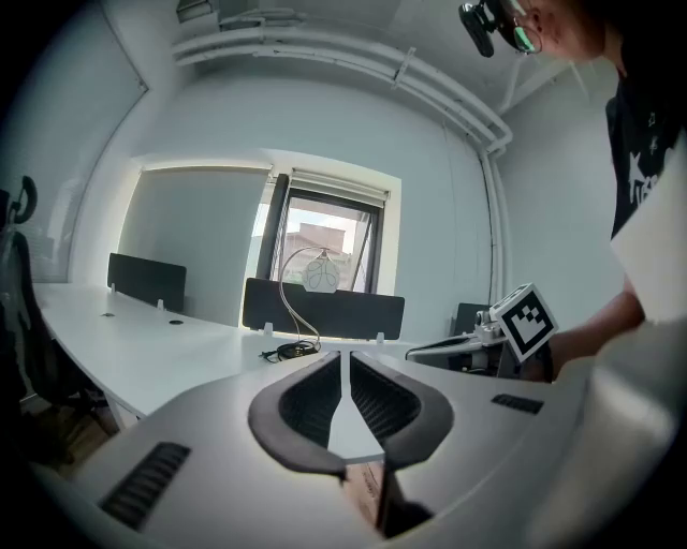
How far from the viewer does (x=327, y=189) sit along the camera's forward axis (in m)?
1.025

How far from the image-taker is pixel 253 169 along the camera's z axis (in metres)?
0.870

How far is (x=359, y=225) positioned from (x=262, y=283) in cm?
81.5

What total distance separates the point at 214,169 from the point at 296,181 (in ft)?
1.936

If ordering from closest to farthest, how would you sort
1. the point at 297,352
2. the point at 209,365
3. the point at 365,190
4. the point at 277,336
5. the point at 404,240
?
1. the point at 209,365
2. the point at 297,352
3. the point at 277,336
4. the point at 404,240
5. the point at 365,190

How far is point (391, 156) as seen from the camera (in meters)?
0.934

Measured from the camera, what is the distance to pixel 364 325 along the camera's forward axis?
30.27 inches

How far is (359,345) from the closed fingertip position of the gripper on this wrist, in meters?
0.684

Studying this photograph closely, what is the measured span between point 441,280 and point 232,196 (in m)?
1.465

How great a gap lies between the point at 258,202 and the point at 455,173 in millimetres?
1576

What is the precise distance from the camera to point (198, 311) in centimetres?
76.0

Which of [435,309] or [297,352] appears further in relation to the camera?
[435,309]

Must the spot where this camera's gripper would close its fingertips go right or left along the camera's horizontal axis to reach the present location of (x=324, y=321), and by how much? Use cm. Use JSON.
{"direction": "left", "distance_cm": 9.5}

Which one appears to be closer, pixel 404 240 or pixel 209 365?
pixel 209 365

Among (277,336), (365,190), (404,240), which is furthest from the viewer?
(365,190)

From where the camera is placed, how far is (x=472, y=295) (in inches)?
43.28

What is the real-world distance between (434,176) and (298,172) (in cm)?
99.1

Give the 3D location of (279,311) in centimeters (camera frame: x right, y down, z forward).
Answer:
(-28.9, 16.9, 69.4)

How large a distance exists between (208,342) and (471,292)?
1639mm

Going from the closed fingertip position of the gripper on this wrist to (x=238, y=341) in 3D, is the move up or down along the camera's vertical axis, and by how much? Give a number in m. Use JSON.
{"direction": "down", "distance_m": 0.208}

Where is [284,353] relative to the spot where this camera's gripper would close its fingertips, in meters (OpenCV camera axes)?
(-0.202, 0.210, 0.380)

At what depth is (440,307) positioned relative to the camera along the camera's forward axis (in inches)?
39.29

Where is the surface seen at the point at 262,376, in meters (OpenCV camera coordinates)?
(-0.041, 0.052, 0.069)

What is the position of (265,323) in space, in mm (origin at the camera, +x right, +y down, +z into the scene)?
(-354, 224, 680)

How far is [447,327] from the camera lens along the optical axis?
1.014m

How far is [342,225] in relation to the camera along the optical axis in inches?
45.88
